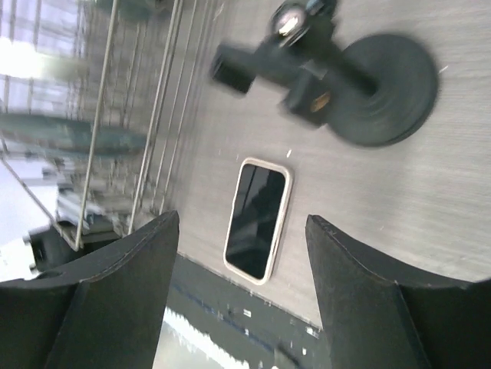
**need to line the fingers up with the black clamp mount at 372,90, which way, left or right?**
right

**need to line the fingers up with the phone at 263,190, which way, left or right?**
right

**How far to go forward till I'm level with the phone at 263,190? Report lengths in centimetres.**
15.4

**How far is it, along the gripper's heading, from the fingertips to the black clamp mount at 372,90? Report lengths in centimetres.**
16.3

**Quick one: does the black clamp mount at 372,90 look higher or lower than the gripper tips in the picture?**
higher

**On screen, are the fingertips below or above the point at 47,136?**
below

